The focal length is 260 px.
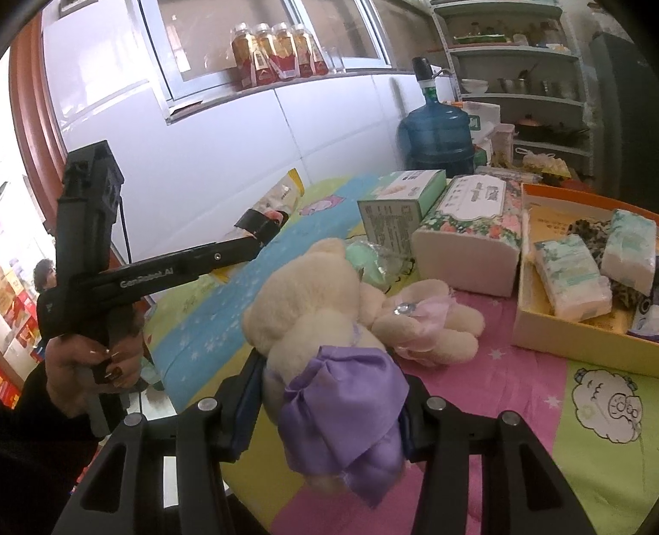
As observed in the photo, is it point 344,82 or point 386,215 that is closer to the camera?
point 386,215

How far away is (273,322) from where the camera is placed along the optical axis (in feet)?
0.313

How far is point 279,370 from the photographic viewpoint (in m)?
0.086

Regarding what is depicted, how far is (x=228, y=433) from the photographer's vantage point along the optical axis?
0.204 feet

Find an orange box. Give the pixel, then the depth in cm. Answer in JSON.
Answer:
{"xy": [536, 323], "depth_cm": 11.9}

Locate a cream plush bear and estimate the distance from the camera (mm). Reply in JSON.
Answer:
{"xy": [308, 298], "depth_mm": 96}

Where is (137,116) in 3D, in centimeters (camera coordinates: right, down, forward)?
(-32.5, -26.8, 30.5)

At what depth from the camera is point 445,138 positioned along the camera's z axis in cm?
82.3

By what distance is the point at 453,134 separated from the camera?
2.622ft

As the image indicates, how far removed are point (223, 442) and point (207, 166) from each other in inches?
19.06

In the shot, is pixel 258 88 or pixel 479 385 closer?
pixel 479 385

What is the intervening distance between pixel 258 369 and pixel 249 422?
23mm

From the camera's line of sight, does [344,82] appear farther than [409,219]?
Yes

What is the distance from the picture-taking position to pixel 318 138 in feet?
2.025

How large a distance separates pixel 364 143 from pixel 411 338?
29.51 inches

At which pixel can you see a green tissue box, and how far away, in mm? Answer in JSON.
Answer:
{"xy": [403, 203], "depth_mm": 220}

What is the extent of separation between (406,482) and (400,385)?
0.080 m

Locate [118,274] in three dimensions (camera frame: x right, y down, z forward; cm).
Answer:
(-11.7, 0.2, 11.1)

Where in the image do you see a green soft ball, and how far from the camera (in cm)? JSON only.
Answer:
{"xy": [368, 263], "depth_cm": 21.1}

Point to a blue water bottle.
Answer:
[437, 135]

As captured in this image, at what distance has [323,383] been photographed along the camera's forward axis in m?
0.072

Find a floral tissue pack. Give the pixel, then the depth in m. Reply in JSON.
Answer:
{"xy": [471, 225], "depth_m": 0.168}

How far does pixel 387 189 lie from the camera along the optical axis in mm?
246
